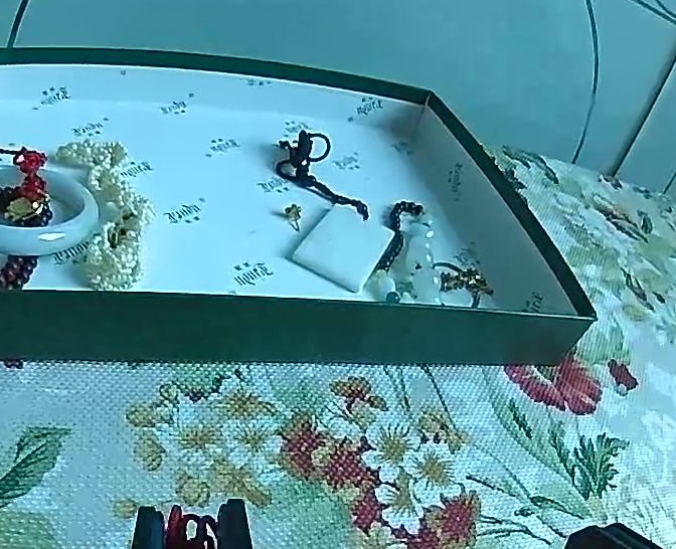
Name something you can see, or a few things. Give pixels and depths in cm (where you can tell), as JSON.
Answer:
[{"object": "white pendant", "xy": [341, 252], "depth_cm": 28.9}, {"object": "white bangle", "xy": [21, 222]}, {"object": "green tray", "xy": [185, 328], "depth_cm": 20.6}]

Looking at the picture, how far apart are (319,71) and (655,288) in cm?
27.0

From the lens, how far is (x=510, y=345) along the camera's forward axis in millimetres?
264

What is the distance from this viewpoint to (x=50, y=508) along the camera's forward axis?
161 mm

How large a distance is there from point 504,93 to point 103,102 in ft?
1.068

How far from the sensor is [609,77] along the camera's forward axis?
0.515m

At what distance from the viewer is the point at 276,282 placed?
26.6 cm

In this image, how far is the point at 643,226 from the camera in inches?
18.67

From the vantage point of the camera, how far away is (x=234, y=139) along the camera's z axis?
350 mm

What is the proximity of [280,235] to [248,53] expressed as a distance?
0.630 ft

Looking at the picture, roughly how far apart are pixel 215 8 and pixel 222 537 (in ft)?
1.233

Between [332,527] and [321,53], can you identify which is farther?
[321,53]

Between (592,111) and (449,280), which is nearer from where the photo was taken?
(449,280)

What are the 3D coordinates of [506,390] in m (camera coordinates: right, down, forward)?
(0.077, 0.049, 0.266)

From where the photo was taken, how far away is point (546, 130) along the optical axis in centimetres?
53.9

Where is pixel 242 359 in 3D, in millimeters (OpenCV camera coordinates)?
(-35, 32, 227)

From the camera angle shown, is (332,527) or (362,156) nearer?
(332,527)

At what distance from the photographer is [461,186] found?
37.6cm
